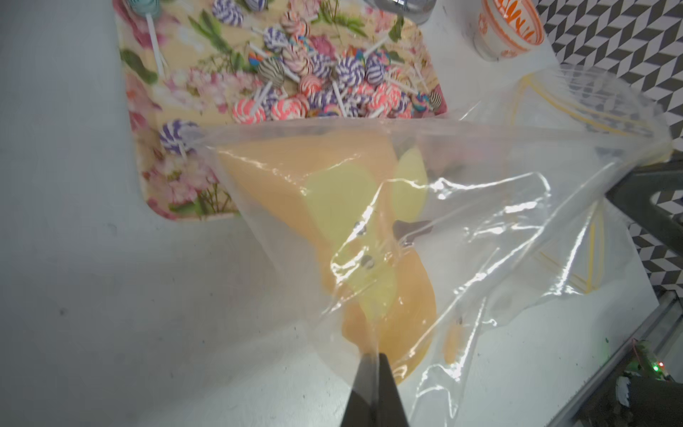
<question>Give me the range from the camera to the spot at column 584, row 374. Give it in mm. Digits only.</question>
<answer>310</answer>
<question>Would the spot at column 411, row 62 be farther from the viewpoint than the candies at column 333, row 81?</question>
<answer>yes</answer>
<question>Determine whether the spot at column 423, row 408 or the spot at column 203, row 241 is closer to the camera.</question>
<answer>spot at column 203, row 241</answer>
